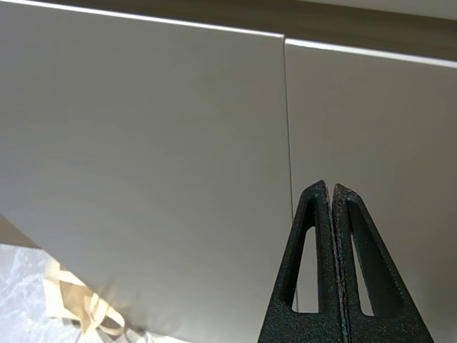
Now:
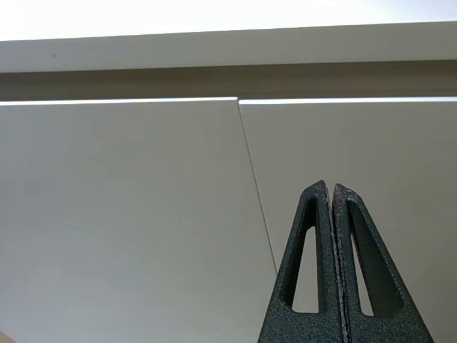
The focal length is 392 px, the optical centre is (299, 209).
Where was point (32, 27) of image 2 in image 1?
out of view
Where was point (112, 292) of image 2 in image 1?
[125, 209]
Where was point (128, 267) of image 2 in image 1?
[144, 188]
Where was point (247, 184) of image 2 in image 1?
[278, 128]
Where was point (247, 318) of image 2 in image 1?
[255, 253]
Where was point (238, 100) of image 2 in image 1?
[284, 38]
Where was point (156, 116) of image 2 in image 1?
[191, 42]
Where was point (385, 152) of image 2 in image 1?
[433, 119]
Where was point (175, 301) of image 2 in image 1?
[187, 226]
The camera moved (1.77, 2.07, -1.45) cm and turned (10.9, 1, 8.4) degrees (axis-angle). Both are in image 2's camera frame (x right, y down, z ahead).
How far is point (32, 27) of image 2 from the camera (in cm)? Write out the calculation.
Same point in image 1: out of view, so can't triangulate
Estimated depth: about 28.1 cm
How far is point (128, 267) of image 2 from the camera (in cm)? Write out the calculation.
Same point in image 1: (144, 188)
Lens distortion: small
Corrected for the turn = (144, 188) rotated by (-10.9, -1, -8.4) degrees = (138, 287)
Disparity in y = 287 - 267 = 20 px
Pixels from centre = 287 - 209 = 78 px
Depth = (focal length * move down - pixels from centre * move ahead) / disparity = (392 * 2.07 - 78 * (-1.45)) / 20 = (811.44 - (-113.1)) / 20 = 924.54 / 20 = 46.2 cm
